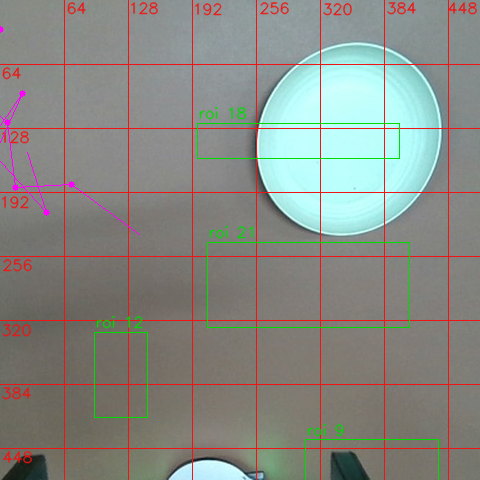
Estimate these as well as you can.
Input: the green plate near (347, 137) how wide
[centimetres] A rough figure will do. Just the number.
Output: 23
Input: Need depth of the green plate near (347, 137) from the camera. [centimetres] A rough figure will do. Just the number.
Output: 59
